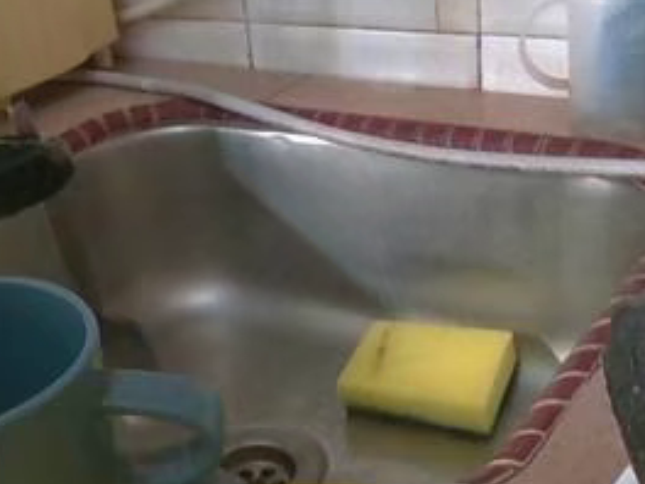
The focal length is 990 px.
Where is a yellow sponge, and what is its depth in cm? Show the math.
Position in the image: (423, 372)
Opposite edges: (353, 355), (507, 385)
Span in the image = sqrt((507 - 353)**2 + (385 - 355)**2) = 157 px
True span ~ 9.4 cm
Depth = focal length * true span / span in the image = 990 * 9.4 / 157 = 59.3 cm
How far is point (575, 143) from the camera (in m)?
0.537
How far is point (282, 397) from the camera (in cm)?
64.1
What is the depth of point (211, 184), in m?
0.699
